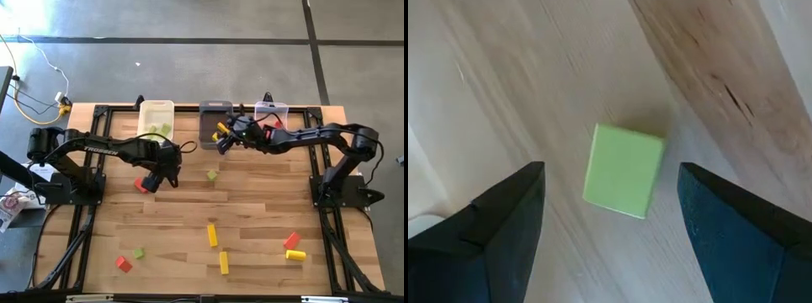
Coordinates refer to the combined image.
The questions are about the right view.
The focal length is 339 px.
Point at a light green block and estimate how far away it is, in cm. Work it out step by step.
Pixel: (623, 170)
Edges: (588, 162), (654, 179)
Apparent span = sqrt((654 - 588)**2 + (179 - 162)**2) = 68 px
True span ~ 2.9 cm
Depth = focal length * true span / apparent span = 339 * 2.9 / 68 = 14.5 cm
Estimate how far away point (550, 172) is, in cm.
16.9
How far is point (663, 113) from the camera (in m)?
0.15
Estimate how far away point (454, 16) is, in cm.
16.5
